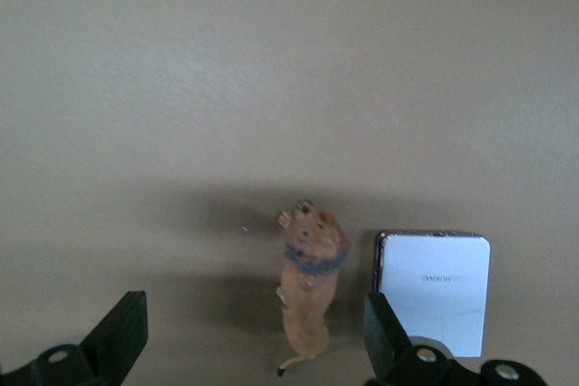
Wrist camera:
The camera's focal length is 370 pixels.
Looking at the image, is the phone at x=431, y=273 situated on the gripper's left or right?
Right, I think.
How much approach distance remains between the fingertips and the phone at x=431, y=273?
8 centimetres from the fingertips.
